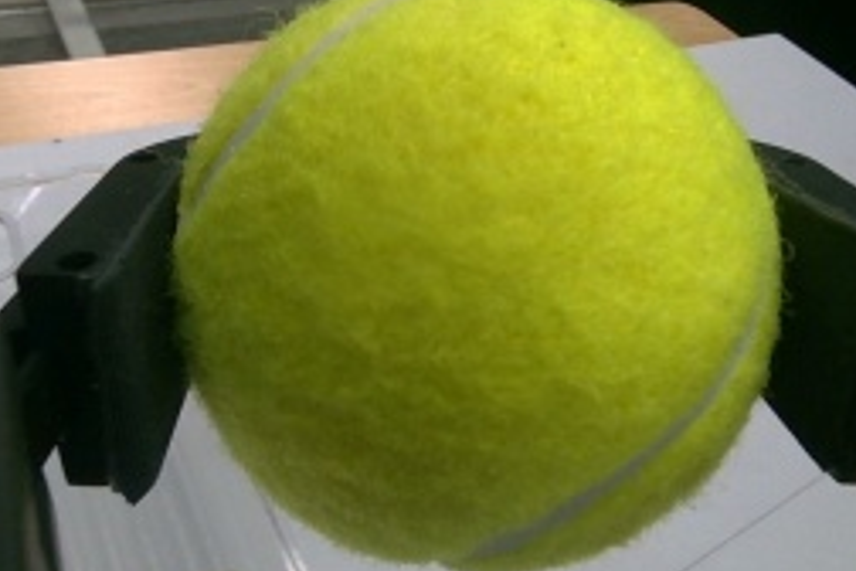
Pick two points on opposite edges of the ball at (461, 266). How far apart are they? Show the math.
True size ≈ 6.9 cm
Opposite edges: (179, 226), (774, 312)
Size in pixels = √((774 - 179)² + (312 - 226)²) = 601 px
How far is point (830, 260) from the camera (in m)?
0.086
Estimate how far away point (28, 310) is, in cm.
7.6
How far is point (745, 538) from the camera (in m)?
0.280
